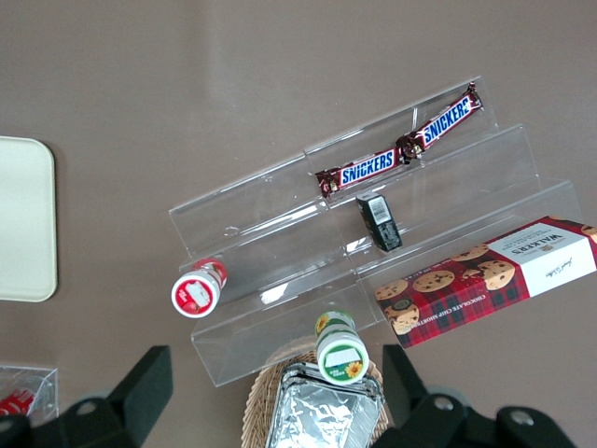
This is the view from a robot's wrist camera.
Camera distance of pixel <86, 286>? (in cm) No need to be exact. ~59 centimeters
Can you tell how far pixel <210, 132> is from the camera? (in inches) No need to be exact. ~22 inches
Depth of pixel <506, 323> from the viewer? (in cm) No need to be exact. ~62 centimeters
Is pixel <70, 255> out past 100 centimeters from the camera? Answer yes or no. no
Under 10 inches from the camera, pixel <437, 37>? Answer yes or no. no
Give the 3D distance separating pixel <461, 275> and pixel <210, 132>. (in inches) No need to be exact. ~16 inches
